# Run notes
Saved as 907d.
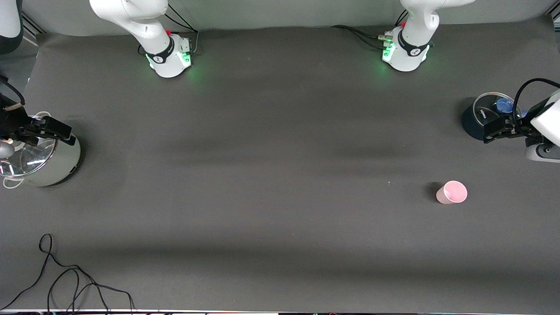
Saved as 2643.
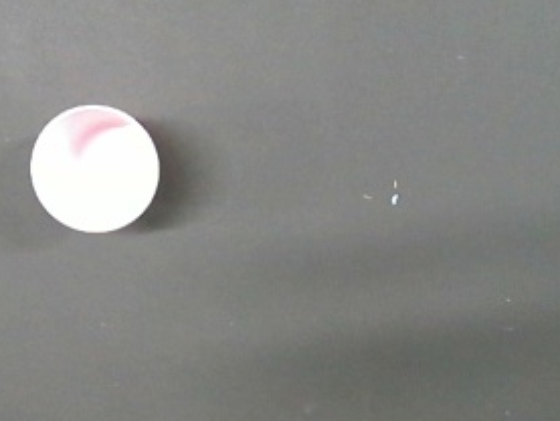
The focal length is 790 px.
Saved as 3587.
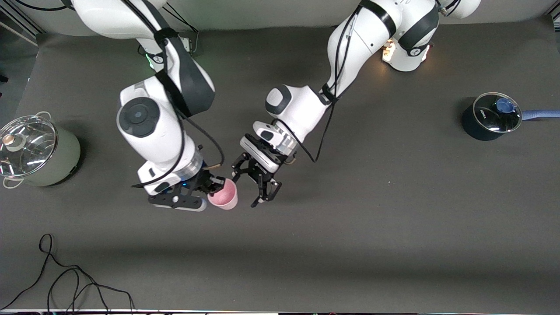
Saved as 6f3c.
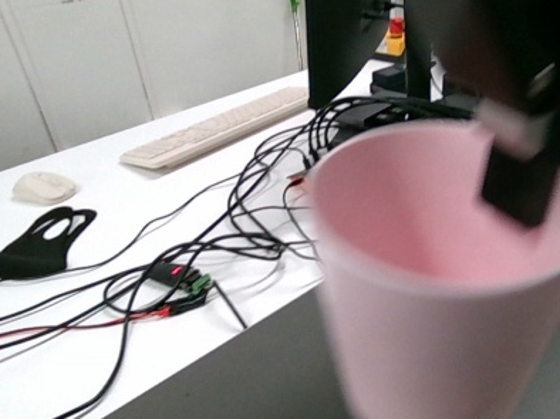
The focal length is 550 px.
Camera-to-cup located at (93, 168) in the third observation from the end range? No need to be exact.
Approximately 52 centimeters.
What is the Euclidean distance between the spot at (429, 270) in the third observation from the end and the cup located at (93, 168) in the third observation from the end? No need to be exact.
It comes to 25 centimeters.
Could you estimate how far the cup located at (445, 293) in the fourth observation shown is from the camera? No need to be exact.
The camera is 16 centimeters from the cup located at (445, 293) in the fourth observation shown.
